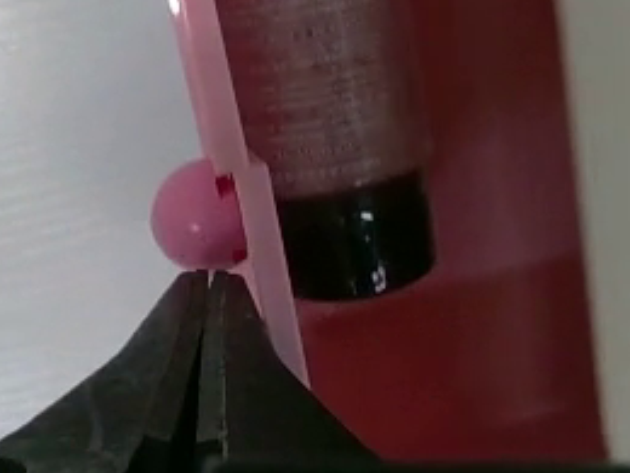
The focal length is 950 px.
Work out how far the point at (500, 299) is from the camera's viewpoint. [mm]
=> approx. 256 mm
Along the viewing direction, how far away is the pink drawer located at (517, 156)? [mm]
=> approx. 248 mm
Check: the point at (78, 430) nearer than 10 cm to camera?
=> yes
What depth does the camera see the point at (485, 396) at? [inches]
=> approx. 10.2 in
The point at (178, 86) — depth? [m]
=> approx. 0.268 m
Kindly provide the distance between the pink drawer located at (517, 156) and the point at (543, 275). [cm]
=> approx. 3.3 cm
